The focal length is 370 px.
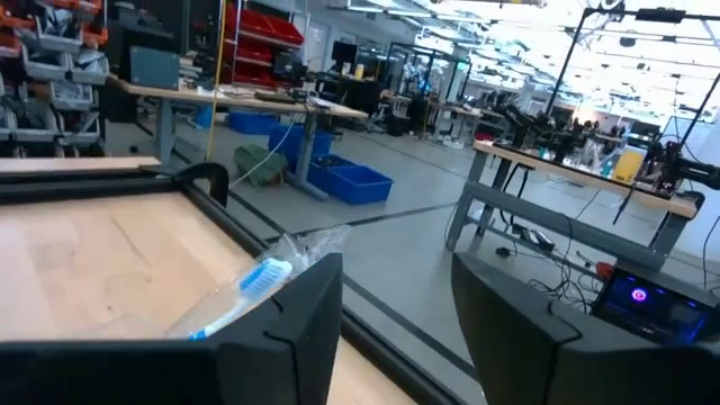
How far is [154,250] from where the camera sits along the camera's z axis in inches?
17.47

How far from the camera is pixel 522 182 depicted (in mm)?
2923

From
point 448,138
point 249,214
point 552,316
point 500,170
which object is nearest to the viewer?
point 552,316

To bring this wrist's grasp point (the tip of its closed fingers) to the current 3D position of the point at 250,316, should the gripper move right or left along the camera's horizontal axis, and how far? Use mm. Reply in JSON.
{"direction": "left", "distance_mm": 31}

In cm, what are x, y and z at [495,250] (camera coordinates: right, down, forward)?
(104.3, 36.1, 283.4)

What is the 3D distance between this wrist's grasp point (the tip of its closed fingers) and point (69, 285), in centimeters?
39.2

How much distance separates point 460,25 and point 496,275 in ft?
19.235

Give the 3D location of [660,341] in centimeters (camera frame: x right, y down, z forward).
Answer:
(144.3, 66.3, 173.9)

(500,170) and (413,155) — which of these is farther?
(413,155)

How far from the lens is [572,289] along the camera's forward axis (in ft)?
7.658

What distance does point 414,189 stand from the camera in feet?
12.644

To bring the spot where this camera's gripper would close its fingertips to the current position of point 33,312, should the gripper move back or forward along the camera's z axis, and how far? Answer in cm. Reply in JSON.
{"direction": "forward", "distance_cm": 20.6}

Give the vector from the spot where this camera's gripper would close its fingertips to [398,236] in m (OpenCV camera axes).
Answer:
(0.264, 0.226, 2.603)

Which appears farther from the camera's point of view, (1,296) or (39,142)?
(39,142)

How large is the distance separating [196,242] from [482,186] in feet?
7.665

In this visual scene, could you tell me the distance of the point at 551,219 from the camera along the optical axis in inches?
89.60

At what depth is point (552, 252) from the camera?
2.489 m

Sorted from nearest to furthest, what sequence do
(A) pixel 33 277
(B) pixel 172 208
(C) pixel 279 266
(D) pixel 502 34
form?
1. (C) pixel 279 266
2. (A) pixel 33 277
3. (B) pixel 172 208
4. (D) pixel 502 34

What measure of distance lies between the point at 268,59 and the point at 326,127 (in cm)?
131.9

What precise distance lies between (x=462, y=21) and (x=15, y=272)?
573.2 centimetres

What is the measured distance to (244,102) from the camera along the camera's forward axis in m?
2.206

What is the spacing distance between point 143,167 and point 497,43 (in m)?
5.460

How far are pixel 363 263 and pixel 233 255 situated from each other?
1789 millimetres

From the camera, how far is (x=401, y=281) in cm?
212.3

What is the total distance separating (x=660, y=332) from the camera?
1740mm

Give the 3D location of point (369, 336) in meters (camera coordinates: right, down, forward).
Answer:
(0.008, 0.131, 0.358)

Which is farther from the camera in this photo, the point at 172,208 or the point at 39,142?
the point at 39,142
